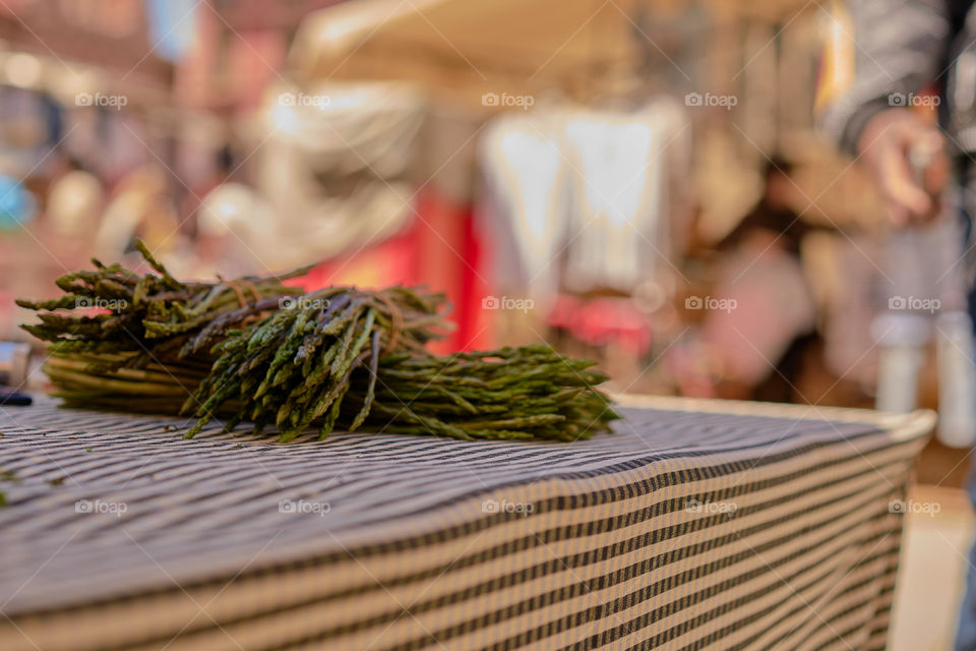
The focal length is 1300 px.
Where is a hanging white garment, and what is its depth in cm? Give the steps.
Position in the image: (620, 195)
Opposite edges: (604, 287), (634, 112)
Size in the image = sqrt((634 - 604)**2 + (287 - 112)**2) = 178 px
Real size ~ 65.0 cm
Distance = focal length * real size / size in the image = 1300 * 65.0 / 178 = 474.7 cm
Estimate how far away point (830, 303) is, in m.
5.227
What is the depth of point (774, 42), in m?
5.162
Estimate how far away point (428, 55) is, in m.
6.197
